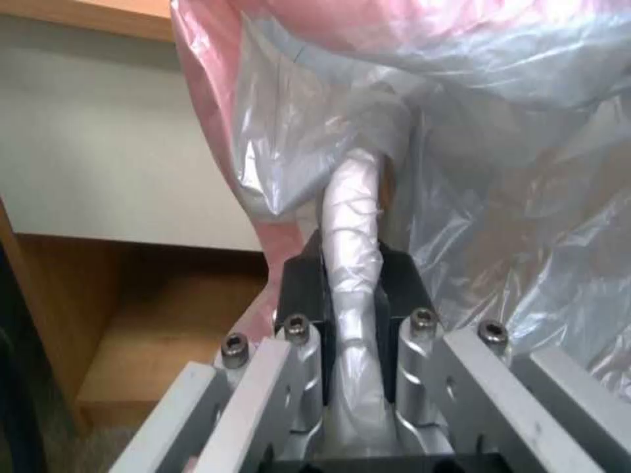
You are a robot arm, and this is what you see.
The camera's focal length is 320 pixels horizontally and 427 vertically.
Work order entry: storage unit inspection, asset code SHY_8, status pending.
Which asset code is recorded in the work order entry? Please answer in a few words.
Asset code SHY_8

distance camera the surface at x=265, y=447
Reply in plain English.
I'd say 0.070 m.

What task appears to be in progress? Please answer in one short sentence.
The gripper appears to be grasping and moving a sheet or bag.

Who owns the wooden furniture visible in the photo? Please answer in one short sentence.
The photo does not make it possible to tell who owns the furniture.

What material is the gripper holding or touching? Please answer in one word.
Plastic

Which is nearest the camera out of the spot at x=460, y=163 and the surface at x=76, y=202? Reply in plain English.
The spot at x=460, y=163 is in front.

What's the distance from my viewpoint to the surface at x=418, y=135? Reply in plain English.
Roughly 0.131 m from the viewpoint.

